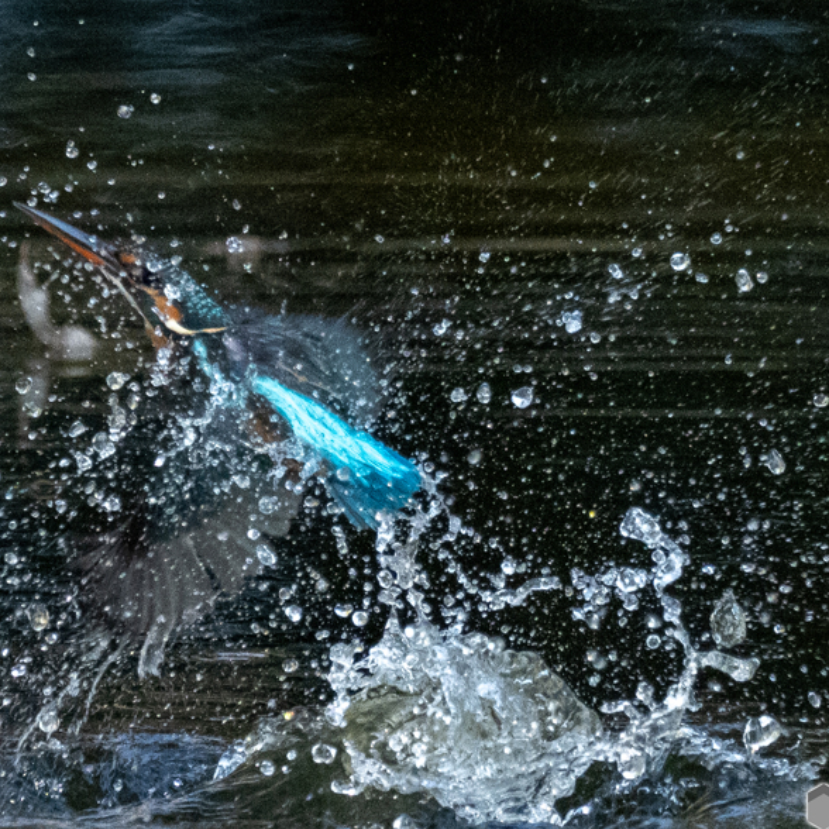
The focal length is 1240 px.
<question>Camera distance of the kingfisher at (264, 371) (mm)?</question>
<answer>about 396 mm</answer>
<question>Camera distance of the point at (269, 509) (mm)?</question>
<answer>about 400 mm</answer>
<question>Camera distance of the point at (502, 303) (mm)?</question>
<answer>about 387 mm</answer>
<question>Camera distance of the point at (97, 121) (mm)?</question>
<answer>about 382 mm</answer>
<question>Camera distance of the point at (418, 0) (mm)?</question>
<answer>about 370 mm</answer>
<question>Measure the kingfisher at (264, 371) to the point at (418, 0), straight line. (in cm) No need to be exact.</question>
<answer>about 12 cm</answer>
